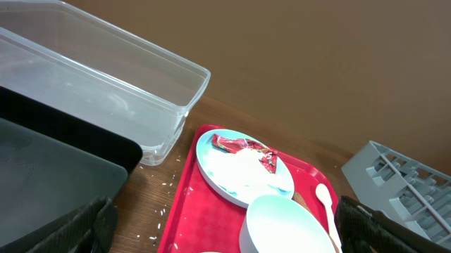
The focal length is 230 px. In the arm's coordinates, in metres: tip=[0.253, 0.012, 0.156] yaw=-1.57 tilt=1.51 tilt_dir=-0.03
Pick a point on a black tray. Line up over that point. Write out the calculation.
Black tray: at (49, 176)
Where the gripper would land: below the picture
Error right in the picture ≈ -0.138 m
Error up in the picture ≈ 0.123 m
Picture right, in the arm's axes = (cos(yaw), sin(yaw)) = (cos(-1.57), sin(-1.57)) = (0.001, -1.000)
Picture up, in the arm's axes = (-sin(yaw), cos(yaw)) = (1.000, 0.001)
Move = error right × picture right + error up × picture up = -0.138 × (0.001, -1.000) + 0.123 × (1.000, 0.001) = (0.123, 0.138) m
New position = tip + move = (0.253, 0.012) + (0.123, 0.138) = (0.376, 0.150) m
Distance to move = √(0.123² + 0.138²) = 0.185 m
Lined up already (within 0.02 m)? 0.185 ≥ 0.02, so no
